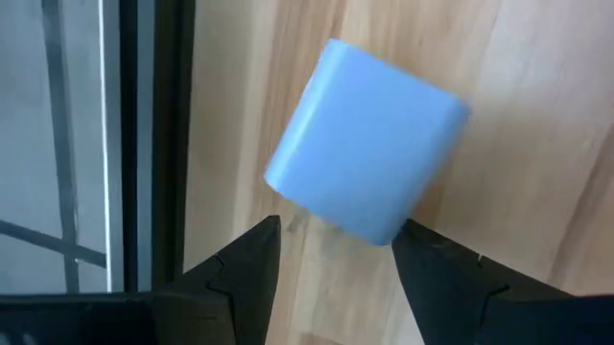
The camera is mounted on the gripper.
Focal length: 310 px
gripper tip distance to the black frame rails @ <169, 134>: 0.071 metres.
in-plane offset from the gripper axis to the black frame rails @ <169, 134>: Left by 0.062 metres and up by 0.030 metres.
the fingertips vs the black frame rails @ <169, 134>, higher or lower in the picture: Lower.
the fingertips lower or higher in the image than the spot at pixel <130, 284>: Higher.
